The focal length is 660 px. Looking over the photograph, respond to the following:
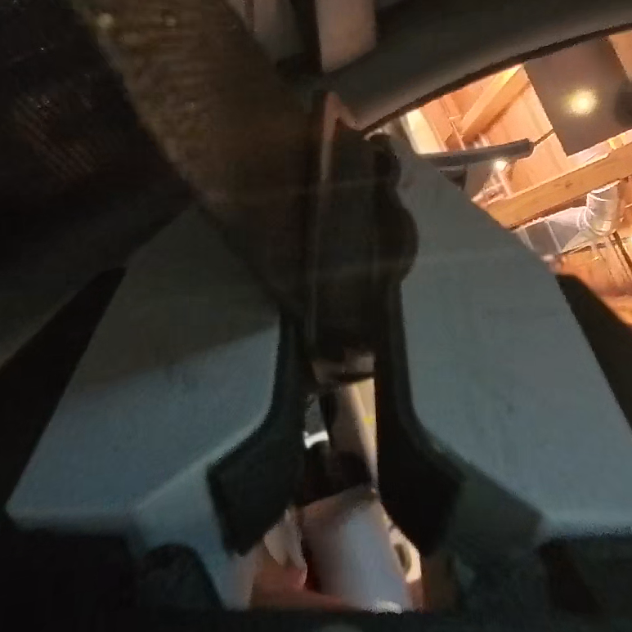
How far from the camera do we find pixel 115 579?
6.6cm

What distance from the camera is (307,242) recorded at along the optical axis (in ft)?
0.31

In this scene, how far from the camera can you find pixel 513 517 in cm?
6.8

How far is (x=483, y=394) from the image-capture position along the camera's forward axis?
78 mm

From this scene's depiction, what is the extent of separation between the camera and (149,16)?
68mm

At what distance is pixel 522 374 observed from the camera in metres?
0.08

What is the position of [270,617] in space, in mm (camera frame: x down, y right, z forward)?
(23, -3, 58)

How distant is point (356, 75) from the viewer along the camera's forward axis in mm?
180

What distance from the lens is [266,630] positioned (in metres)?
0.06

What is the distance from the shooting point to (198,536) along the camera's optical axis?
0.07 m
